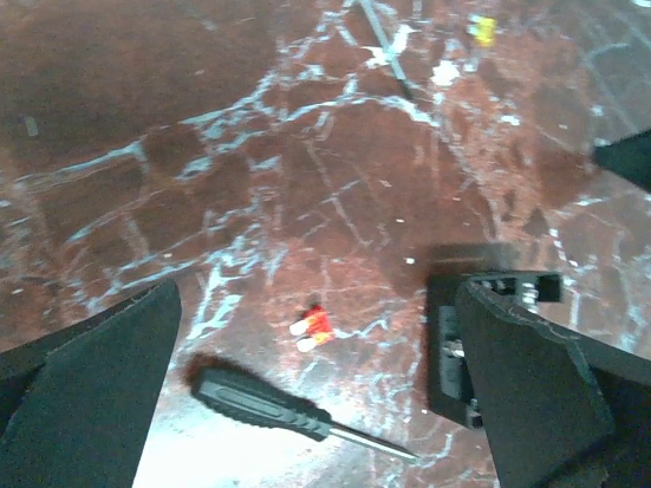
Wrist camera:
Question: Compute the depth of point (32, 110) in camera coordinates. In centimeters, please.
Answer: The depth is 18.0 centimeters.

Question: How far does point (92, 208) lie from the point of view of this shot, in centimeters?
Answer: 19.1 centimeters.

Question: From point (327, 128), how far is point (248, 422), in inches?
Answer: Estimated: 6.0 inches.

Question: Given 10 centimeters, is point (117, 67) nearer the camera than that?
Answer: no

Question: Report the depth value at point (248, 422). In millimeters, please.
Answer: It's 212 millimeters away.

